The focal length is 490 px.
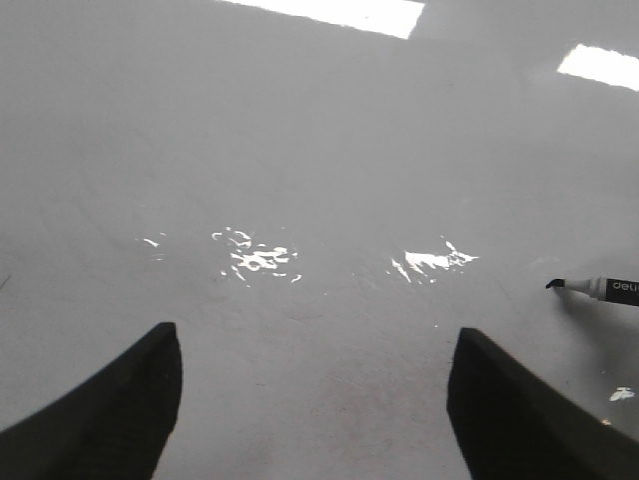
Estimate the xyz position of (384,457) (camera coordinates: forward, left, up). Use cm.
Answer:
(27.1, -3.5, -12.9)

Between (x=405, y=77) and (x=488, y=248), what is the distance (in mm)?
111

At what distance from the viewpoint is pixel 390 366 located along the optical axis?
270 mm

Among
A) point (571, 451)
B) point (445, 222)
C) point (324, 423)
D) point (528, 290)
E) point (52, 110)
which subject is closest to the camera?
point (571, 451)

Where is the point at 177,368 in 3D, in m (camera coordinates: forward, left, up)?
(0.105, 0.030, -0.032)

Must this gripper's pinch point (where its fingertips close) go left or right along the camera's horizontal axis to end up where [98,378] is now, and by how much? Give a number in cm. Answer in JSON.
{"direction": "left", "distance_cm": 3.8}

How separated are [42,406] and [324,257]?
141 millimetres

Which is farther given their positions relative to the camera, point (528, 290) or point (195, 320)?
point (528, 290)

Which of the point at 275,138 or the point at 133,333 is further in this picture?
the point at 275,138

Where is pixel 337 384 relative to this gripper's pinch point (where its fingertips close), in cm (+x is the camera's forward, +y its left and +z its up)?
(14.3, -1.0, -5.3)

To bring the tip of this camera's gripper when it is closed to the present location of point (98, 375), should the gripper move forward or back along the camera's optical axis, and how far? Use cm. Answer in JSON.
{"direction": "back", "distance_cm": 3.0}

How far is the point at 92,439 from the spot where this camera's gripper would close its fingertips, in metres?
0.057

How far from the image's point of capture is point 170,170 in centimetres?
22.5

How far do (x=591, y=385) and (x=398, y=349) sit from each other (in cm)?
15.0

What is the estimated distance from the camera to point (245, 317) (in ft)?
0.789

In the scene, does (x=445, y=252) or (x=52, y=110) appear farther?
(x=445, y=252)

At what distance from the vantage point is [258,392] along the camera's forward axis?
244 millimetres

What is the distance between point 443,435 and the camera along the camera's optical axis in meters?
0.284

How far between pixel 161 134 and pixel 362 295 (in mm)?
129

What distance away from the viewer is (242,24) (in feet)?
0.771

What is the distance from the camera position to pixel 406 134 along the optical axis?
0.270 metres

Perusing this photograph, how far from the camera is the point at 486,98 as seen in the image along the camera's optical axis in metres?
0.288

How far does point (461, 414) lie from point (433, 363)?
0.590ft

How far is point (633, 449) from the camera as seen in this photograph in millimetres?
71

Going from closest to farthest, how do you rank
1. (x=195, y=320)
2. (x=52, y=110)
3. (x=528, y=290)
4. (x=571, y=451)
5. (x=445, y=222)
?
(x=571, y=451) < (x=52, y=110) < (x=195, y=320) < (x=445, y=222) < (x=528, y=290)

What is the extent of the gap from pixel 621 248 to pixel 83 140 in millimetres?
330

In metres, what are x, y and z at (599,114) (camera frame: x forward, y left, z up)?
(0.321, -0.181, 0.068)
